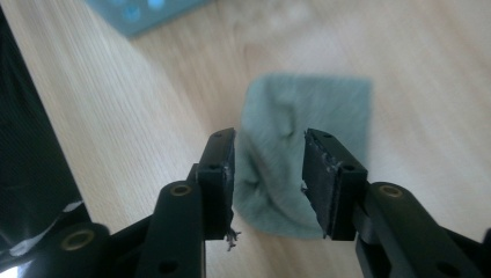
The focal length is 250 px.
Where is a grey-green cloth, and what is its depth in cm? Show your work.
Pixel: (293, 102)
Opposite edges: (295, 236), (307, 75)
Span in the image = √((307 − 295)² + (236 − 75)²) = 161 px
Actual span ≈ 9.2 cm
Distance = focal length × actual span / span in the image = 250 × 9.2 / 161 = 14.3 cm
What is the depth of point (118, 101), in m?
0.149
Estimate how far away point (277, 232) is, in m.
0.139
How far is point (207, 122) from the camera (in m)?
0.147
